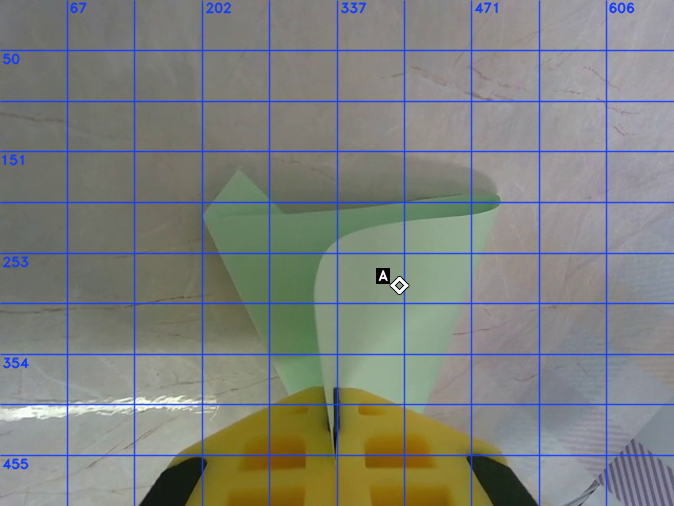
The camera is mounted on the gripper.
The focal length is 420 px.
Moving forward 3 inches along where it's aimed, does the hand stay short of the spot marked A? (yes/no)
No.
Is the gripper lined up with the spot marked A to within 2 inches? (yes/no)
Yes.
